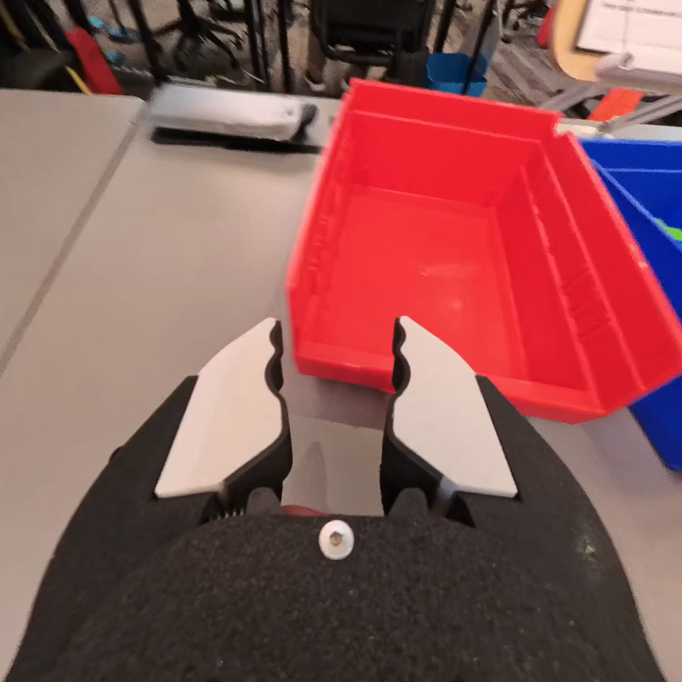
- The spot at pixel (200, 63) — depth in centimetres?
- 207.9 cm
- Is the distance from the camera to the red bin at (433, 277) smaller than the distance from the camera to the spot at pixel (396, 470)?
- no
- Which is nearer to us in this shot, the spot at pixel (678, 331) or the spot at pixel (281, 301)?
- the spot at pixel (678, 331)
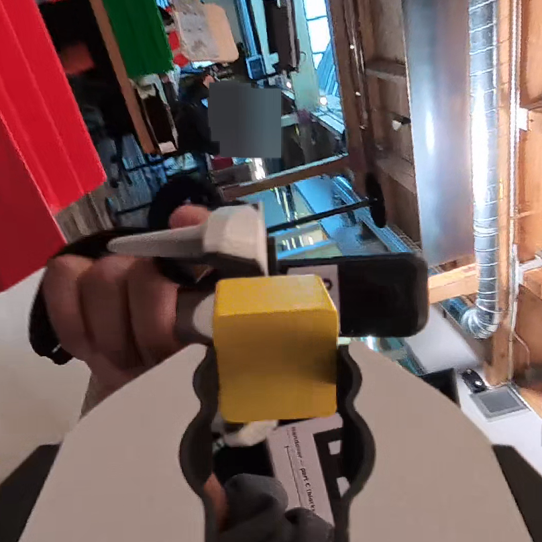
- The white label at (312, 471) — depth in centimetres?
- 75.0 cm
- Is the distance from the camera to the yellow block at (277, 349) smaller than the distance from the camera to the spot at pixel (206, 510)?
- no
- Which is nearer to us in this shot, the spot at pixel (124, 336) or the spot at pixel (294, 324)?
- the spot at pixel (294, 324)
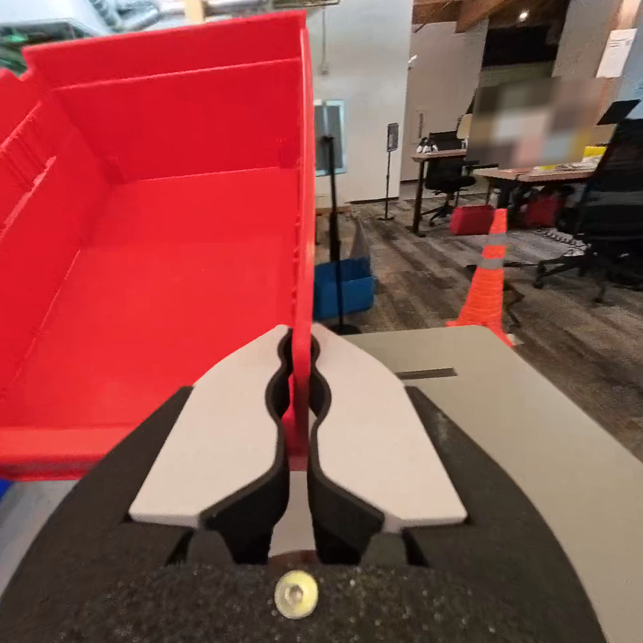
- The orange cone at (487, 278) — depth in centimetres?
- 191.3 cm
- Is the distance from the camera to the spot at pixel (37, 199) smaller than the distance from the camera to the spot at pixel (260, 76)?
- yes
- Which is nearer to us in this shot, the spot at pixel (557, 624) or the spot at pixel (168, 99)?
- the spot at pixel (557, 624)
